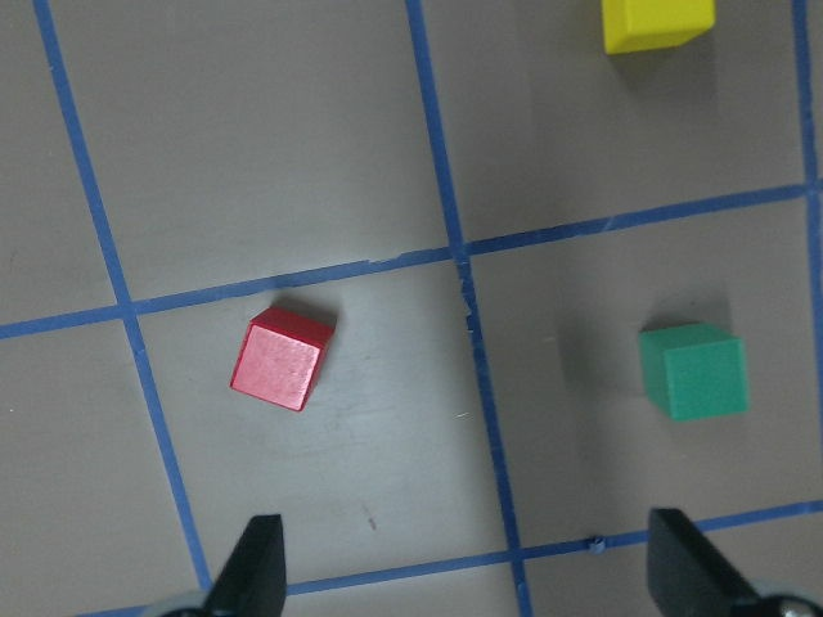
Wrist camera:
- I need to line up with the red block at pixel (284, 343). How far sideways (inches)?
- left 3.8in
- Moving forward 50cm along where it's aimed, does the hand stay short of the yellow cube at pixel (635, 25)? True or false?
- false
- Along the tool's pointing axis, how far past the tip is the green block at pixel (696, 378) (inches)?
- 8.5in
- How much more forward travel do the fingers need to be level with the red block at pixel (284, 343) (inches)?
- 8.6in
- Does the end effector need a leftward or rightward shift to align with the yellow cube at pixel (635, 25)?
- right
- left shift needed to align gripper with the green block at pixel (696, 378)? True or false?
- false
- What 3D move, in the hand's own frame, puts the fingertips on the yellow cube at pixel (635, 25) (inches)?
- right 4.4in, up 7.8in and forward 8.1in
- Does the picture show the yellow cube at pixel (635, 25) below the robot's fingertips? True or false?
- false
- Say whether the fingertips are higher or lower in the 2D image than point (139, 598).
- higher
